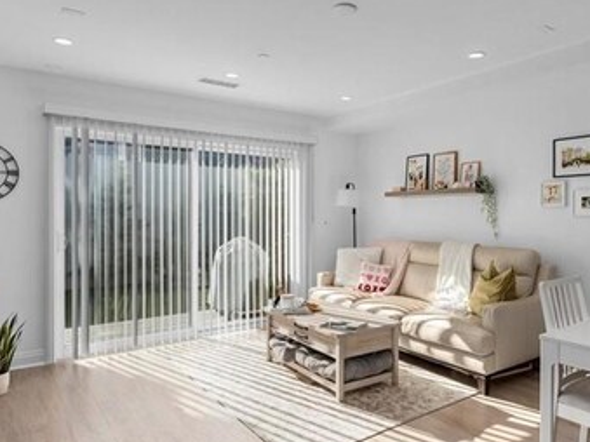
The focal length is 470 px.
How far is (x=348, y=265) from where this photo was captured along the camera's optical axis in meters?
5.53

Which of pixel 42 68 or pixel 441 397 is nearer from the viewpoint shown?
pixel 441 397

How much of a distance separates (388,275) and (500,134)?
1.91m

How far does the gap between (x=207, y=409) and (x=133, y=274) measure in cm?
189

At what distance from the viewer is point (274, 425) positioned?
295 centimetres

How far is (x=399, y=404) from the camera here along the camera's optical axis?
3165 millimetres

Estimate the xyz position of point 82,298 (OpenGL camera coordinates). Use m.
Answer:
(-1.87, -0.70, -4.45)

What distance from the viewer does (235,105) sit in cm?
532

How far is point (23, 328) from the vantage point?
432cm

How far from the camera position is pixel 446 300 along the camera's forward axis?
4412 mm

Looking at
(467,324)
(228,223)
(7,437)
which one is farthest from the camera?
(228,223)

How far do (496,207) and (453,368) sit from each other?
1.70 meters

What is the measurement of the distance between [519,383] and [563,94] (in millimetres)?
2496

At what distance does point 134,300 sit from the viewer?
4.72m

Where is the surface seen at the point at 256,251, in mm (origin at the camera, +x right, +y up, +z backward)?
(-405, -352, -5456)

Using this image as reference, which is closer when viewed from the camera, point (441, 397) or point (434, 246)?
point (441, 397)

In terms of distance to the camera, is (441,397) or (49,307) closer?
(441,397)

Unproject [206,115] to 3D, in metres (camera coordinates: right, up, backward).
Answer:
(-0.91, 1.12, -5.14)

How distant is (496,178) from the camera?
4.49 meters

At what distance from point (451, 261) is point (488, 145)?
1.24m

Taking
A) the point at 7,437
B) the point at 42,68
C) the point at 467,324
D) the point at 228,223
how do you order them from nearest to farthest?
the point at 7,437 → the point at 467,324 → the point at 42,68 → the point at 228,223

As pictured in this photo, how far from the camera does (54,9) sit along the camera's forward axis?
9.87 feet

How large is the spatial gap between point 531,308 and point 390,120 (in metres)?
2.75
